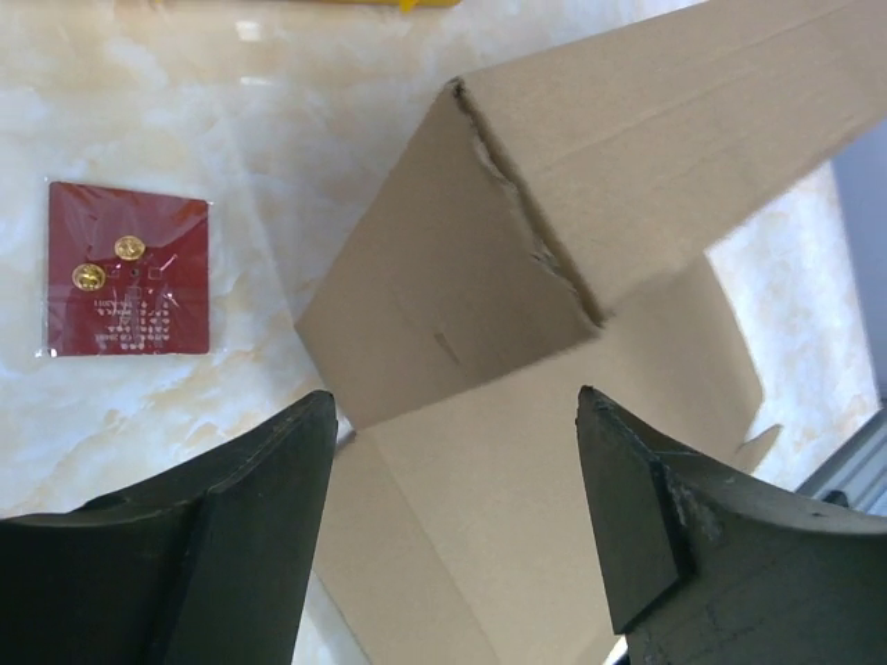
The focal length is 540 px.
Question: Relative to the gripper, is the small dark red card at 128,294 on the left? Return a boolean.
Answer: True

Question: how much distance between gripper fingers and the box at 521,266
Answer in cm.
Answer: 5.0 cm

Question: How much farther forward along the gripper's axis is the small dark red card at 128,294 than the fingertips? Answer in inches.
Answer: 2.9 in

